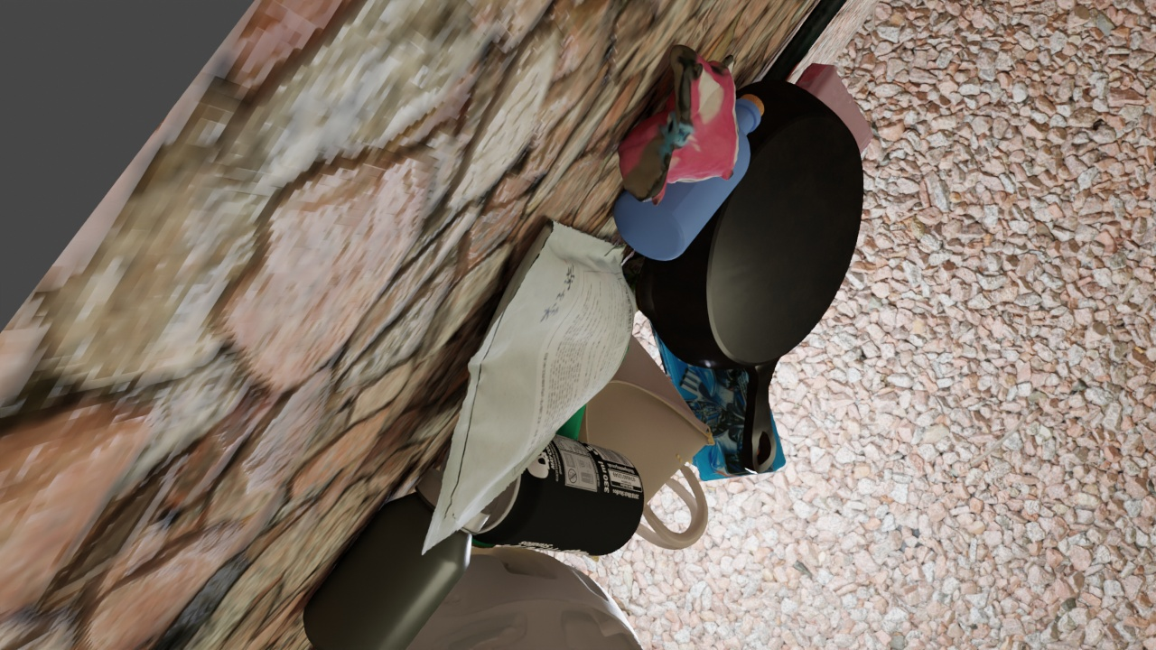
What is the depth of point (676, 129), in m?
0.348
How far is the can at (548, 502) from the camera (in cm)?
58.1
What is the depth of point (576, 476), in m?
0.627
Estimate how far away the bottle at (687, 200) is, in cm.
49.7
